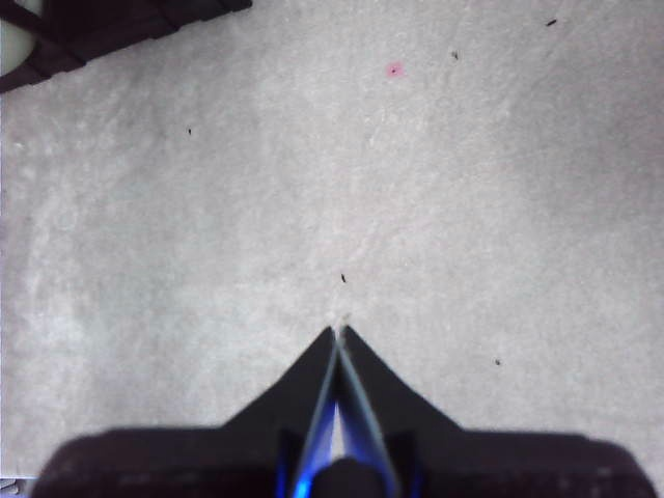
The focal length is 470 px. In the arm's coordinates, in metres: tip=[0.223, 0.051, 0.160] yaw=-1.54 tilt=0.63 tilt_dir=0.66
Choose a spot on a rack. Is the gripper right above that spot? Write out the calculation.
Rack: pixel (103, 26)
Spot straight below the gripper: (440, 323)
Gap right in the image ~ -0.245 m
Gap up in the image ~ 0.220 m
Image right, in the arm's axes = (cos(yaw), sin(yaw)) = (cos(-1.54), sin(-1.54)) = (0.031, -1.000)
Image up, in the arm's axes = (-sin(yaw), cos(yaw)) = (1.000, 0.031)
Move = gap right * image right + gap up * image up = -0.245 * (0.031, -1.000) + 0.220 * (1.000, 0.031) = (0.212, 0.252) m
Goal = tip + move = (0.223, 0.051) + (0.212, 0.252) = (0.435, 0.303) m
Length of the move = sqrt(0.212**2 + 0.252**2) = 0.329 m
Lined up (within 0.02 m)? 0.329 >= 0.02, so no
